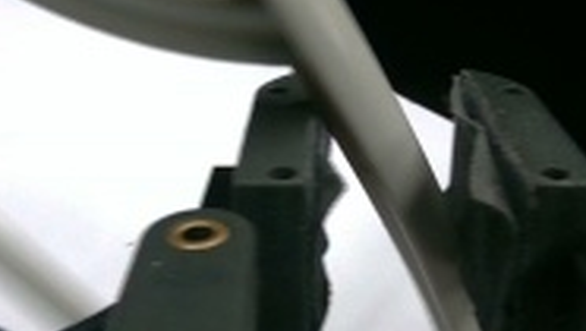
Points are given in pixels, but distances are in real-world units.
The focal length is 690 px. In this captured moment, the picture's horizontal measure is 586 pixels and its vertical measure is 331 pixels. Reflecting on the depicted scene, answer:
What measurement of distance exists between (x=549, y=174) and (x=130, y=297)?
5.0cm

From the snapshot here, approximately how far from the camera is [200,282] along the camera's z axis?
68 millimetres

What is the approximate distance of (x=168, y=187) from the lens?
0.330 meters

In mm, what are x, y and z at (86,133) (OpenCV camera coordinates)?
(-102, -16, 348)

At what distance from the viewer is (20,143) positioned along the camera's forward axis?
12.77 inches

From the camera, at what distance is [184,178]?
34.1cm

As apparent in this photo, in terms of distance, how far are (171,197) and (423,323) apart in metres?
0.129

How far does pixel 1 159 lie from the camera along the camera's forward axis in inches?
12.20

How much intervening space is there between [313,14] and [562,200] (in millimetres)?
40

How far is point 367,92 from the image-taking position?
0.096 m

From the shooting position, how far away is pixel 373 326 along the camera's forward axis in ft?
0.961

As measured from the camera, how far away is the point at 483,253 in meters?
0.094

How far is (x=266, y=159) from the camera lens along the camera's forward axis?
0.086 m

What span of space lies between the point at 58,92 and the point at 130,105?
38mm

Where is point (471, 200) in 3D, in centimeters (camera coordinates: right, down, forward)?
(2.6, 0.5, 9.6)

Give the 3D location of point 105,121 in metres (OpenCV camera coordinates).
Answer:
(-0.096, -0.023, 0.362)

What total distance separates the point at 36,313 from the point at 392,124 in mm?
186
